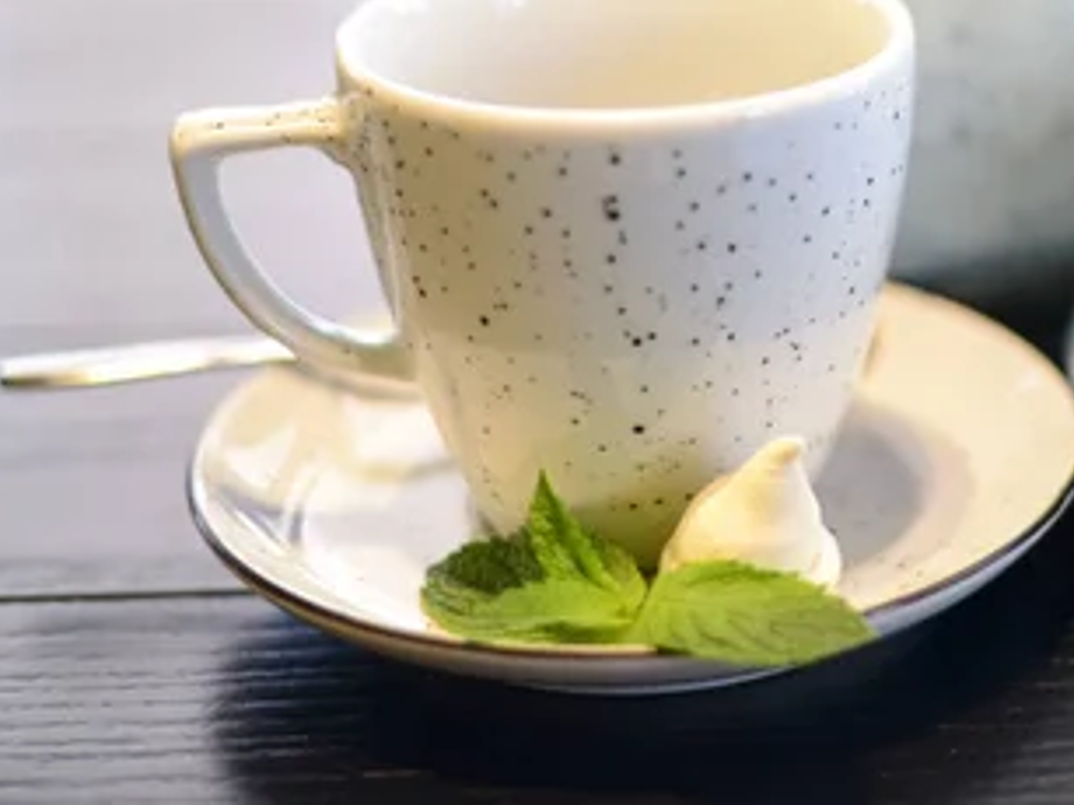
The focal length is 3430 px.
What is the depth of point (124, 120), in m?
0.82
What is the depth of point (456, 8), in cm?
61.5
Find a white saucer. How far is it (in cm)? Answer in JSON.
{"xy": [879, 491], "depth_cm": 61.5}
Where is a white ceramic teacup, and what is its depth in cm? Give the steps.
Location: (599, 208)
Opposite edges: (201, 250), (900, 180)
Size in pixels = sqrt((900 - 201)^2 + (250 - 180)^2) = 702 px
True size ≈ 11.8 cm
Distance from the camera = focal length * true size / size in pixels = 3430 * 11.8 / 702 = 57.7 cm
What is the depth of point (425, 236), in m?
0.57
